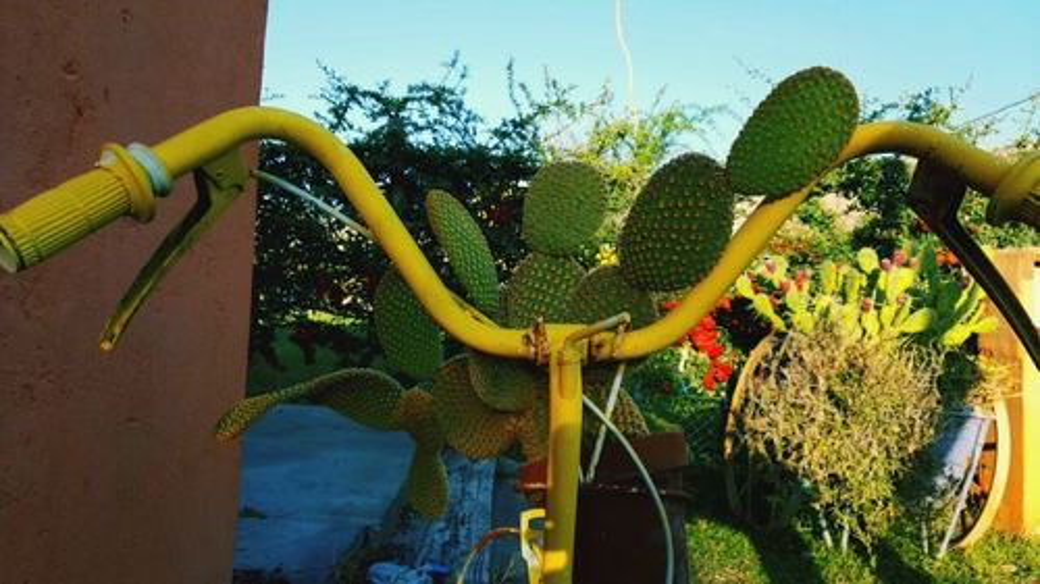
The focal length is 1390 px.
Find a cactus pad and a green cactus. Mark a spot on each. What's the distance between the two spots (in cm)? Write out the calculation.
Cactus pad: at (327, 391), depth ≈ 138.8 cm
Green cactus: at (570, 294), depth ≈ 137.9 cm
Difference across the image ≈ 26.2 cm
Depth difference = 138.8 - 137.9 = 0.9 cm
Total distance = √(difference across the image² + depth difference²) = √(26.2² + 0.9²) = 26.2 cm
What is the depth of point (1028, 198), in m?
1.12
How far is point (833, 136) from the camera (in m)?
1.18
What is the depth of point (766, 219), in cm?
120.0
